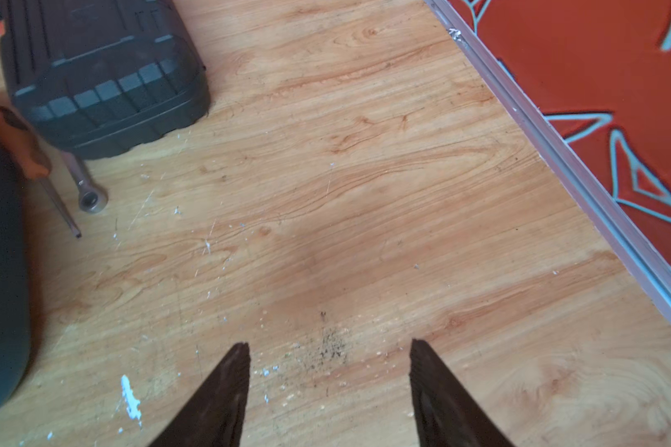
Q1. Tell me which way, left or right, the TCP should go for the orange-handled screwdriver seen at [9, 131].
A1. left

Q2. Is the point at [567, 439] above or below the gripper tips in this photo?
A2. below

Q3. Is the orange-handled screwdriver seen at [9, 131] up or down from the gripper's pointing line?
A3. up

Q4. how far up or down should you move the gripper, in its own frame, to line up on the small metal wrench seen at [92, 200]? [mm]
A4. 22 down

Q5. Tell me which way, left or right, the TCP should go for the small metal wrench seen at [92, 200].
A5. left

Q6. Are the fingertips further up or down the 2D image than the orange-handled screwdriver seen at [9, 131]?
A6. down

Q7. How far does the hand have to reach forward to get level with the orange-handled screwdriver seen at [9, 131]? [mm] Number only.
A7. 187

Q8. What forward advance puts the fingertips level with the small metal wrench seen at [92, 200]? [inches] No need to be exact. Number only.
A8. 6

